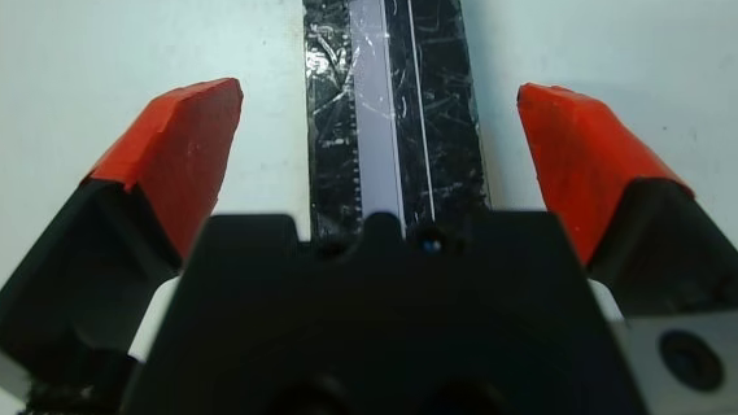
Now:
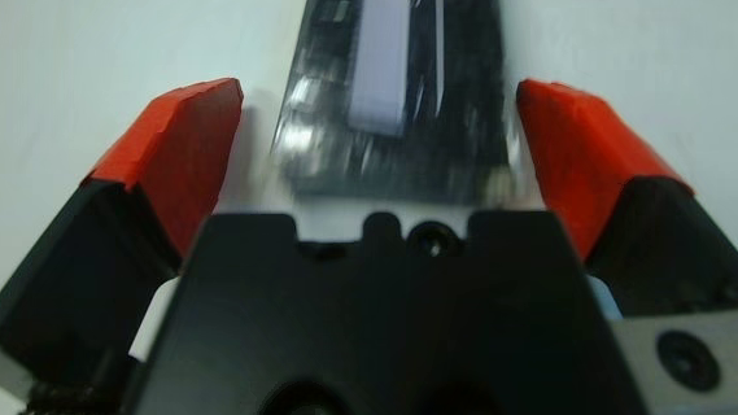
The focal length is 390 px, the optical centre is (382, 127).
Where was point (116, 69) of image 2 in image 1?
out of view
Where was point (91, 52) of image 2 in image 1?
out of view
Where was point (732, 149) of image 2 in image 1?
out of view
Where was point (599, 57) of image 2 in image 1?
out of view
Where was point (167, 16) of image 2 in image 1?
out of view
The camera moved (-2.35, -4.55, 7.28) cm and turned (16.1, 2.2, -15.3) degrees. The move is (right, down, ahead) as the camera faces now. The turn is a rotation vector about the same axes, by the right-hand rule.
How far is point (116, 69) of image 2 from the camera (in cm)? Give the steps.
Same point in image 1: out of view, so can't triangulate
Estimated depth ~ 13.0 cm
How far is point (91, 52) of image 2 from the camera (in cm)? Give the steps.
Same point in image 1: out of view, so can't triangulate
Estimated depth ~ 13.4 cm
